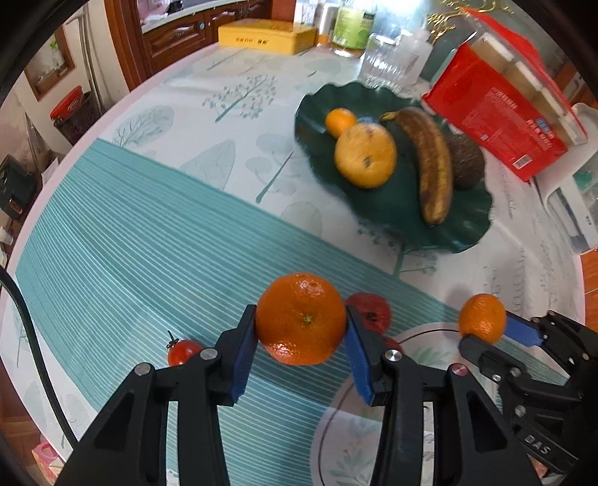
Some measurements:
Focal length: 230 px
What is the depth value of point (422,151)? Looks like 182 millimeters.
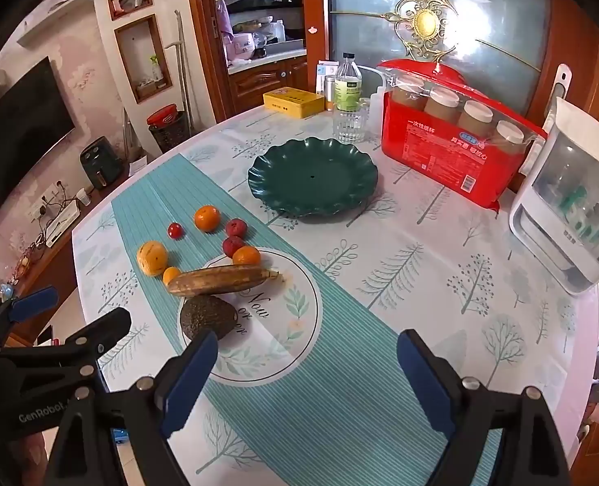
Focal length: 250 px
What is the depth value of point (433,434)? Looks like 197 millimeters.
